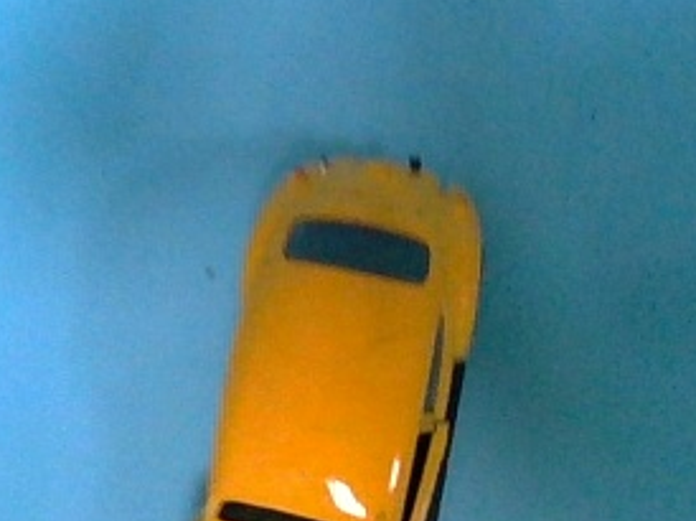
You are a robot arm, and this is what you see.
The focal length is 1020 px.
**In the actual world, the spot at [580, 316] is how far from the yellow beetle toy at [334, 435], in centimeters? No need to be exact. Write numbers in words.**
seven centimetres

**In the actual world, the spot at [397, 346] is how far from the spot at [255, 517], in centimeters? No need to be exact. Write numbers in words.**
four centimetres

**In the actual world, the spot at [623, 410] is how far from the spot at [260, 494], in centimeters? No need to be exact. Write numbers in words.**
eight centimetres

